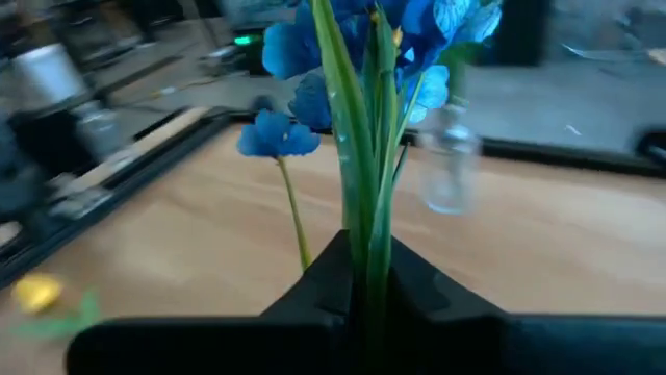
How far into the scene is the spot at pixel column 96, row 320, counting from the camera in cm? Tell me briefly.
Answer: 40.2 centimetres from the camera.
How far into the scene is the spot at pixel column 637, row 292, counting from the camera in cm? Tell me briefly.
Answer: 26.9 centimetres from the camera.
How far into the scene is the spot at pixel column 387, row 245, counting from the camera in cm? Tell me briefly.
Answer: 8.6 centimetres from the camera.
